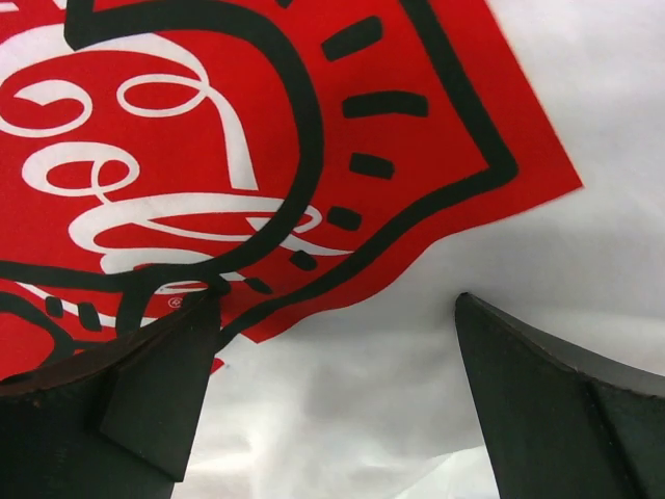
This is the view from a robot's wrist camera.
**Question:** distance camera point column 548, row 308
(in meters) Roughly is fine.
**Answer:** 0.15 m from the camera.

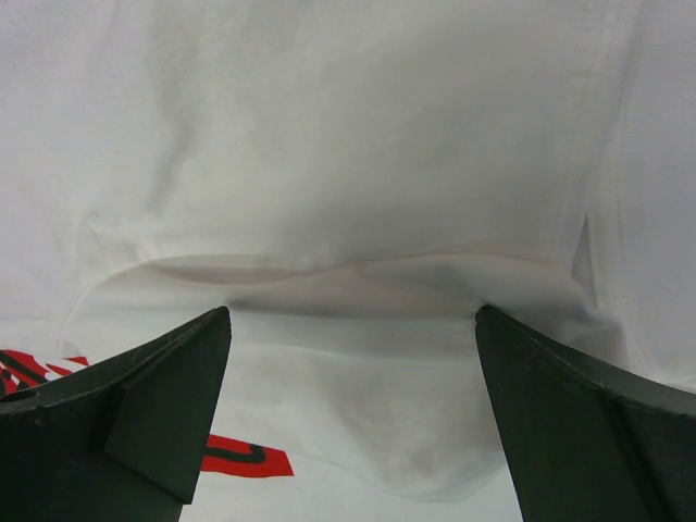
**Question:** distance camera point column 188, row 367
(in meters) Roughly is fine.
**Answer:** 0.11 m from the camera.

